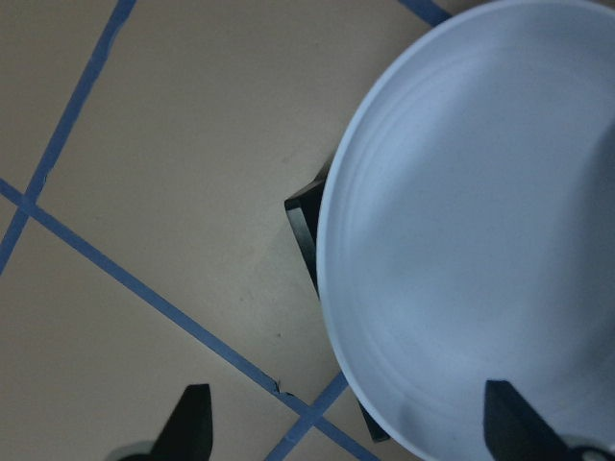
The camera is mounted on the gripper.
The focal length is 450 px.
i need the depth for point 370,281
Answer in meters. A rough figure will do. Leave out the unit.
0.22
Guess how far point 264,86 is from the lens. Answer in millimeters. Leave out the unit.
255
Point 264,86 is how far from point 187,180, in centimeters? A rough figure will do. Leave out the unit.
7
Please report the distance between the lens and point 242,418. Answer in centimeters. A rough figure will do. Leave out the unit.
31
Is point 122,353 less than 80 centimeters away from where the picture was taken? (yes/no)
yes
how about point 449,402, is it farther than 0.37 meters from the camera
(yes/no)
no
